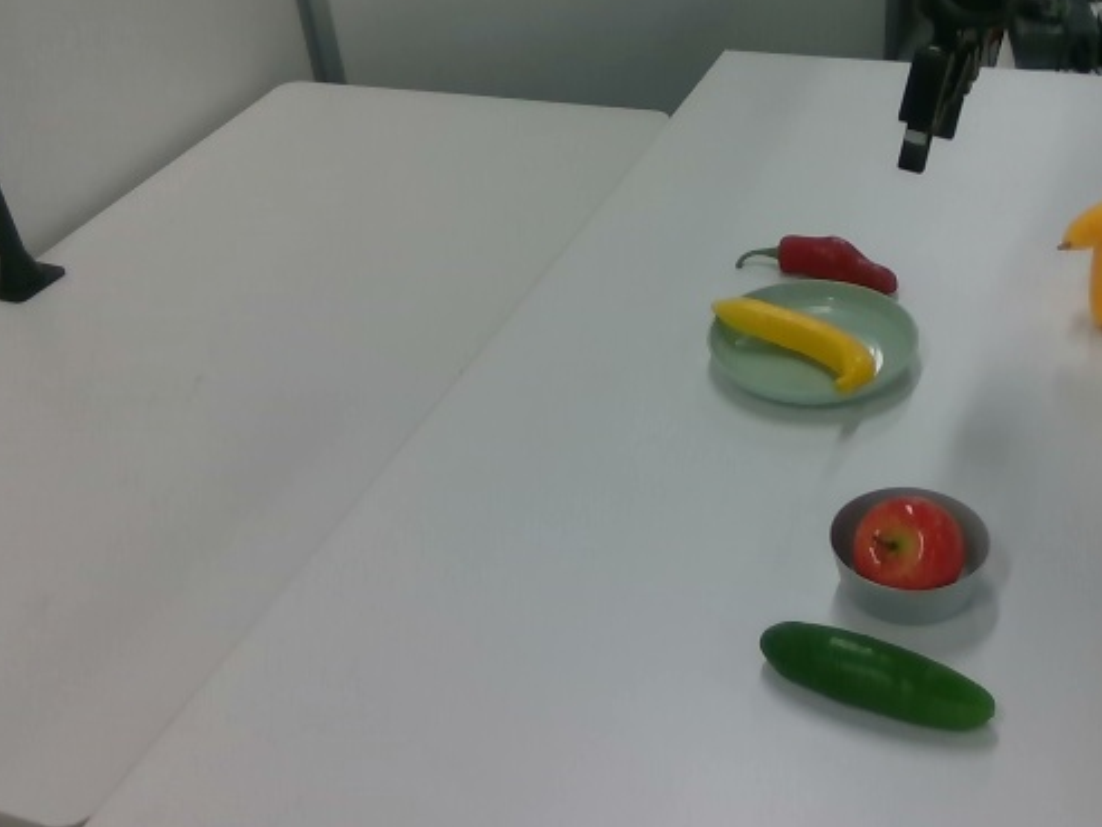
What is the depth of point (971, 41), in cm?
109.9
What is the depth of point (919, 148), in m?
1.081
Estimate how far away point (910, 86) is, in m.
1.046
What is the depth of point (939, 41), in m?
1.054
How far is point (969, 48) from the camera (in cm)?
109.2
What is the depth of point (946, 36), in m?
1.050
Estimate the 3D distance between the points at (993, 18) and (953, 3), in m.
0.035
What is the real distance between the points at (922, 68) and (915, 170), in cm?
9.1
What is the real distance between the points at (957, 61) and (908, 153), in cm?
8.0
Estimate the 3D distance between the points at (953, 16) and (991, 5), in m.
0.029
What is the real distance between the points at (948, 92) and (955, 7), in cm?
6.5
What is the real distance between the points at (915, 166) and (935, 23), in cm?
11.1
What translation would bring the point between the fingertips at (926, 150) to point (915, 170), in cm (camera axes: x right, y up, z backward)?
-1.7, -2.4, 4.0
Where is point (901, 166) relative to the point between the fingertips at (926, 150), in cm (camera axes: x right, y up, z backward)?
-2.7, -2.0, 3.7
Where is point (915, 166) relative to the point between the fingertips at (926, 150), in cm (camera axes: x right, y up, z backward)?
-1.9, -2.2, 4.8
